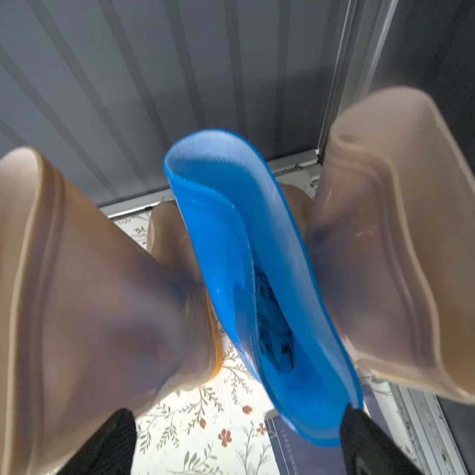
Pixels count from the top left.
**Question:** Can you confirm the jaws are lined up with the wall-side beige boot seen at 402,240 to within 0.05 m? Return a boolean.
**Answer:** False

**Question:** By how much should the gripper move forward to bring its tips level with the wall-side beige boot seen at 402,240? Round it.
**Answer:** 7 cm from the fingertips.

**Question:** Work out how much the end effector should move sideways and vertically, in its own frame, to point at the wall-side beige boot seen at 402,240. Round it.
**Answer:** You'd move 8 cm to the right and 3 cm up.

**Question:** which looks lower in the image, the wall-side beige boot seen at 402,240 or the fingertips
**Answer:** The fingertips are lower in the image.

